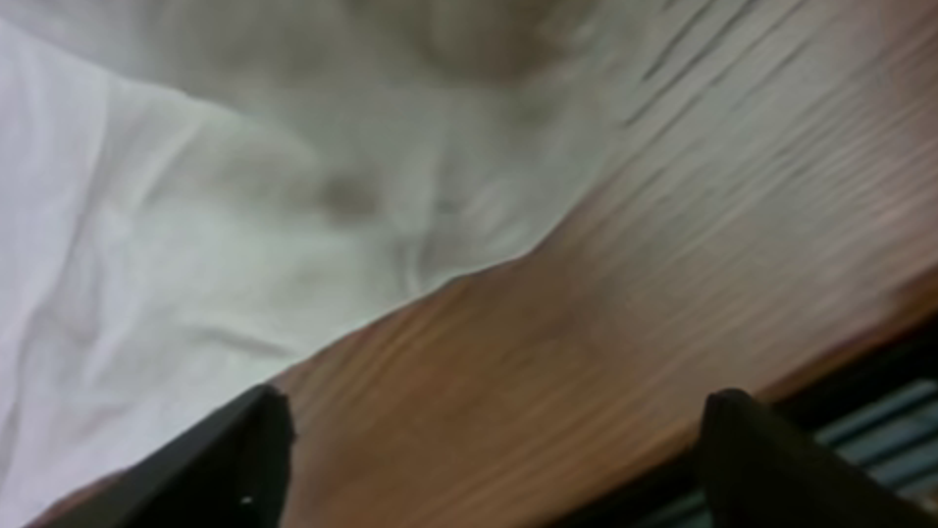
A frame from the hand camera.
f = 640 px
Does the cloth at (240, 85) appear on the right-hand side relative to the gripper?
No.
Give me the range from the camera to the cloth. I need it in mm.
168 mm.
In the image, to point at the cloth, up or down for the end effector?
Up.
